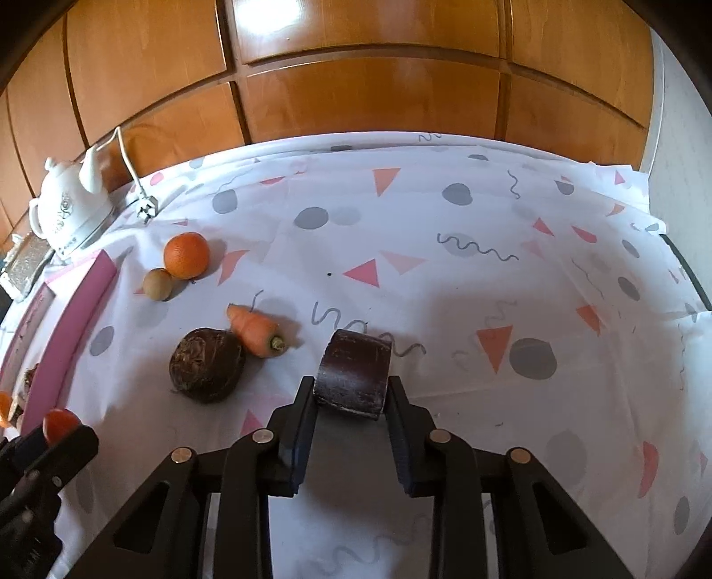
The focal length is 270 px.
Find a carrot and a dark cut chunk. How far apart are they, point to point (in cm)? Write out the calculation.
Carrot: at (255, 332), depth ≈ 13.4 cm
Dark cut chunk: at (354, 373), depth ≈ 10.1 cm
Offset in the image plane ≈ 5.2 cm
Depth offset = 13.4 - 10.1 = 3.3 cm
Total distance = √(offset in the image plane² + depth offset²) = √(5.2² + 3.3²) = 6.2 cm
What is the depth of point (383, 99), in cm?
29.3
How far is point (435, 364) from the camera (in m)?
0.134
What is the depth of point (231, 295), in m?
0.177
